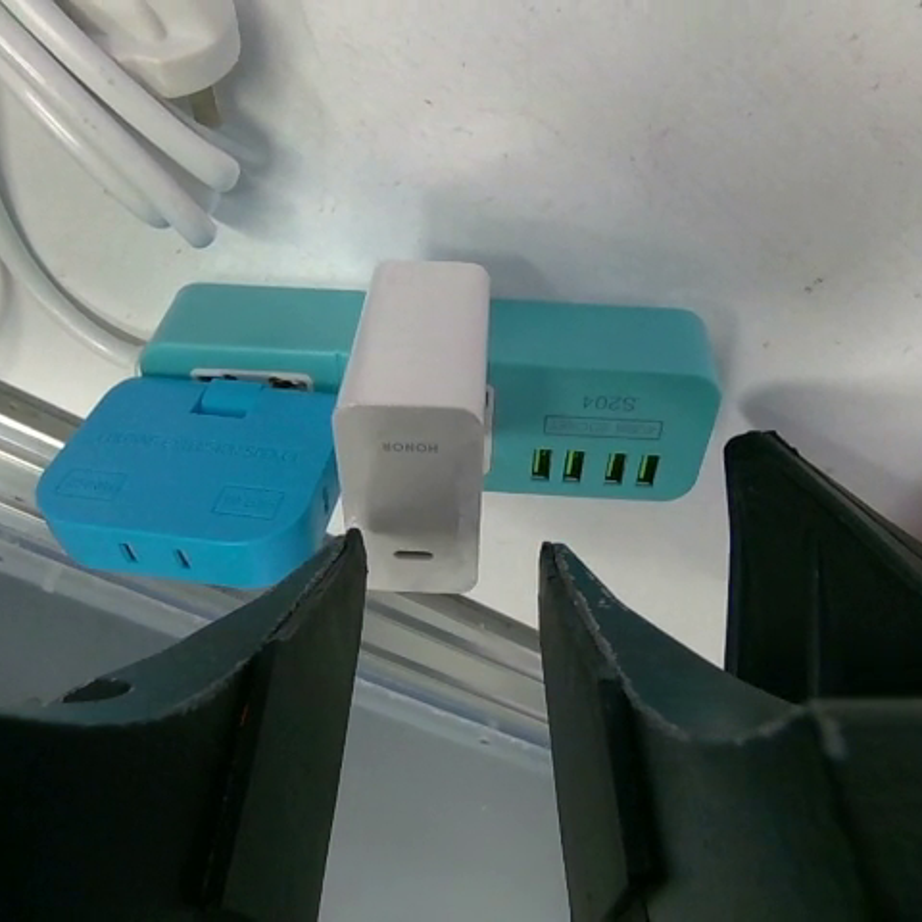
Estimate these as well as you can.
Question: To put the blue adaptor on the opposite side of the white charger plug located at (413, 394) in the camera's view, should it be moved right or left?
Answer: right

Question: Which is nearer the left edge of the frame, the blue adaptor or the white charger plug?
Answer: the blue adaptor

